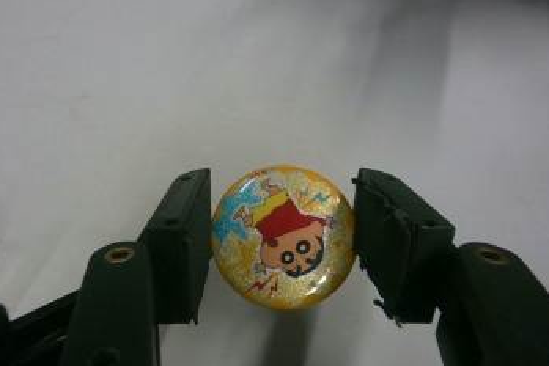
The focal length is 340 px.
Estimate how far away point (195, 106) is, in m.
0.18
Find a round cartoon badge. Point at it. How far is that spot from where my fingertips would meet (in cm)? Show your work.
Where the fingertips would meet: pixel (282, 190), depth ~ 11.2 cm
Round cartoon badge: pixel (282, 219), depth ~ 9.0 cm
Forward = object depth - fingertip depth = 9.0 - 11.2 = -2.2 cm
Right of the fingertips ~ -0.2 cm
Down from the fingertips ~ 0.7 cm
Total distance = sqrt(forward**2 + right**2 + down**2) = sqrt((-2.2)**2 + (-0.2)**2 + 0.7**2) = 2.3 cm
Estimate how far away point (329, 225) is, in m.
0.09
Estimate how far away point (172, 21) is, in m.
0.22
